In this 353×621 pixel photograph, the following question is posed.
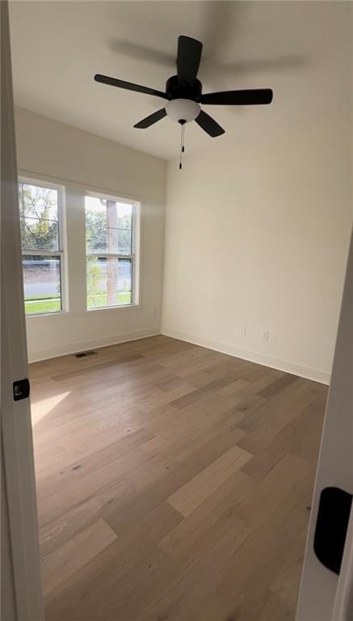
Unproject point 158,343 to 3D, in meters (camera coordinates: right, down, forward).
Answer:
(-0.27, 0.50, 4.28)

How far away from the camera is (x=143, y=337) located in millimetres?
4555

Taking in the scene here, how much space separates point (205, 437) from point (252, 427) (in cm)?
41

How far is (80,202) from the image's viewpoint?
137 inches

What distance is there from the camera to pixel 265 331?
11.5ft

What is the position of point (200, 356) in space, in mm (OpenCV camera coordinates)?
(325, 613, 3756)

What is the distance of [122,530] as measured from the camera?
4.40 ft

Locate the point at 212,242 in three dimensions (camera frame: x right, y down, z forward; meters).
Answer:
(0.51, -0.94, 3.92)

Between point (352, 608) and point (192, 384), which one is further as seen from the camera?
point (192, 384)

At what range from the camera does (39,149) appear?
3066 millimetres

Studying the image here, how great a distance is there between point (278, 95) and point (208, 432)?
9.51 feet

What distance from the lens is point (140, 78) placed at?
236 centimetres

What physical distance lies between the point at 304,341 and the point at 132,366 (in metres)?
2.01

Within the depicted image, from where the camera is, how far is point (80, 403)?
2.47 m

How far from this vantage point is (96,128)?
3.28 meters

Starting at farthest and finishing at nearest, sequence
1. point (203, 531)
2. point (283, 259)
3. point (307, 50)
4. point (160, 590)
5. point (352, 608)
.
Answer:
point (283, 259) > point (307, 50) > point (203, 531) > point (160, 590) > point (352, 608)

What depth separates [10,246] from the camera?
646 mm

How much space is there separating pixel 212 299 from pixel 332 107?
2429mm

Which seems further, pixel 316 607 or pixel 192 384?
pixel 192 384

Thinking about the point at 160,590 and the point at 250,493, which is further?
the point at 250,493

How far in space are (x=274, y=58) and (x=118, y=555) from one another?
10.4 feet

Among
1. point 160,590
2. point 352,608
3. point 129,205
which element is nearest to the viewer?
point 352,608

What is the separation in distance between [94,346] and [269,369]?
2.36 m
